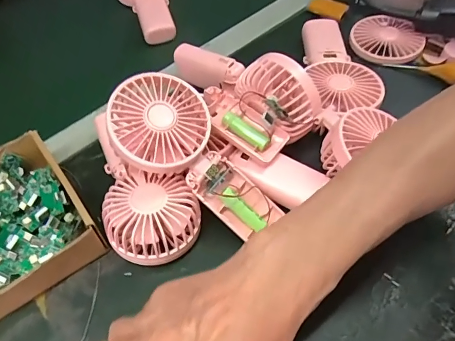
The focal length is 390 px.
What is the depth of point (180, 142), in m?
0.327
